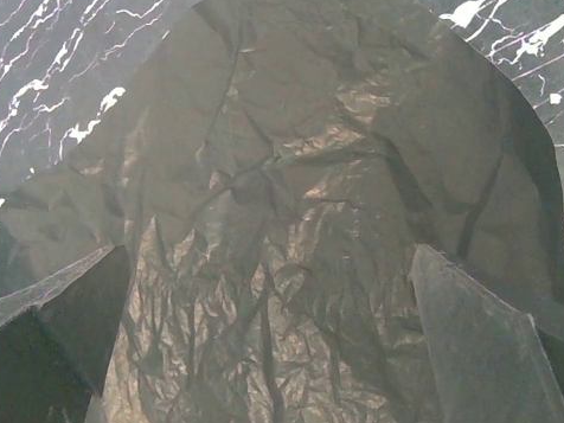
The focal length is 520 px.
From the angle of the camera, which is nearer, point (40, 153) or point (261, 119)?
point (261, 119)

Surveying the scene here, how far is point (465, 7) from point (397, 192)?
5.10 inches

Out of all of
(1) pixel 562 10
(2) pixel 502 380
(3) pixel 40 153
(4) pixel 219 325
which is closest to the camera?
(2) pixel 502 380

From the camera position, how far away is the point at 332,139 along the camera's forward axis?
0.356 metres

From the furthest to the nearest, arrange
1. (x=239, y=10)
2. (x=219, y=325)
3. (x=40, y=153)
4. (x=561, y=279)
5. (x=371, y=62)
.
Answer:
(x=40, y=153) → (x=239, y=10) → (x=219, y=325) → (x=371, y=62) → (x=561, y=279)

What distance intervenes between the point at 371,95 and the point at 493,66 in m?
0.078

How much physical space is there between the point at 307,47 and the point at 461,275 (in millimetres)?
292

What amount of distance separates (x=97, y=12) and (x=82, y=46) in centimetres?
3.6

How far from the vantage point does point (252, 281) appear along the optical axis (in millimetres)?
367

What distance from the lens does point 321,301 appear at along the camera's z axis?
341 mm

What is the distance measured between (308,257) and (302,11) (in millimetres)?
184

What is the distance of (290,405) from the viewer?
346 millimetres

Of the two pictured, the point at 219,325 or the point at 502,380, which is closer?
the point at 502,380

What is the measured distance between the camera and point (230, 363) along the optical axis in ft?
1.216

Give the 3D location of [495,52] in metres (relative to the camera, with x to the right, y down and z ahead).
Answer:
(0.135, -0.100, 0.319)

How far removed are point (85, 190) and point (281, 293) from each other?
21.1 cm

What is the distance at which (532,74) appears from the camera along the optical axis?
309 millimetres

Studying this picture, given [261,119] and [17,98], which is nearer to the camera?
[261,119]

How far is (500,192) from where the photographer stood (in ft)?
0.997

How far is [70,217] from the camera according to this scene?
1.493 feet

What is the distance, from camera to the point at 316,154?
35.9cm

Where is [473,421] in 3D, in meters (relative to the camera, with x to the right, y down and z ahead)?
(0.040, 0.044, 0.109)

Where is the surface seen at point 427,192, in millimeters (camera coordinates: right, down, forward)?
(90, -12, 321)
